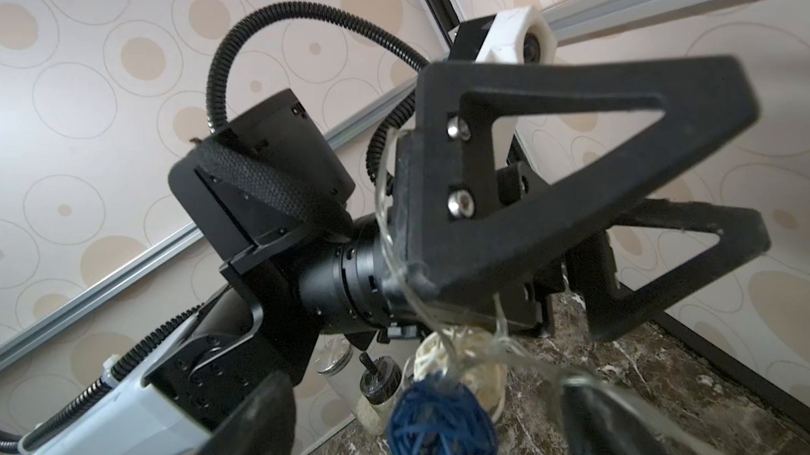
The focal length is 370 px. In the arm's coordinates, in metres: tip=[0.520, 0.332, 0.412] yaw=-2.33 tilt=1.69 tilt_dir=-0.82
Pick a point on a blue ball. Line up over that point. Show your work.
Blue ball: pixel (440, 440)
Spot straight below the gripper: (434, 393)
Offset right in the picture ≈ -0.002 m
Offset up in the picture ≈ -0.007 m
Picture right, in the arm's axes = (cos(yaw), sin(yaw)) = (cos(-2.33), sin(-2.33)) = (-0.688, -0.725)
Picture up, in the arm's axes = (-sin(yaw), cos(yaw)) = (0.725, -0.688)
Move = offset right × picture right + offset up × picture up = -0.002 × (-0.688, -0.725) + (-0.007) × (0.725, -0.688) = (-0.004, 0.006) m
New position = tip + move = (0.520, 0.332) + (-0.004, 0.006) = (0.516, 0.338) m
Distance to move = √((-0.004)² + 0.006²) = 0.007 m
Lined up already (within 0.02 m)? 0.007 < 0.02, so yes
